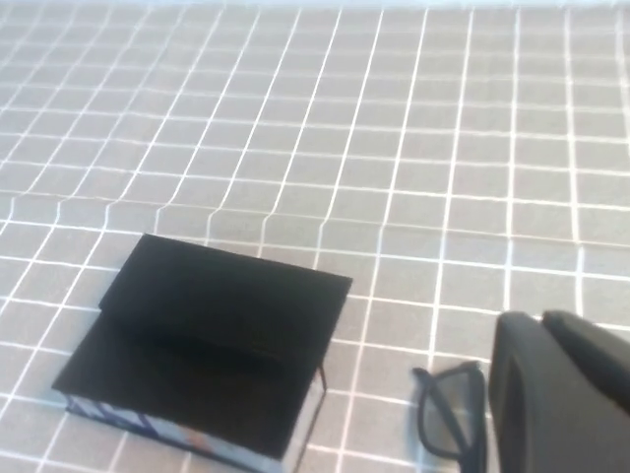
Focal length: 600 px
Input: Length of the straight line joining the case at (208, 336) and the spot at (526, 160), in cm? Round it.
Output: 32 cm
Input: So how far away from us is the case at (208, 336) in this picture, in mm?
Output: 403 mm
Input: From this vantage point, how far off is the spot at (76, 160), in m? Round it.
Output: 0.60 m
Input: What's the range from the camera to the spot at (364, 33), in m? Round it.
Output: 0.68 m
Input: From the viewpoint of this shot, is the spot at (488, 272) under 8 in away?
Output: no
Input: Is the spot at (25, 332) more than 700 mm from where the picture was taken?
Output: no
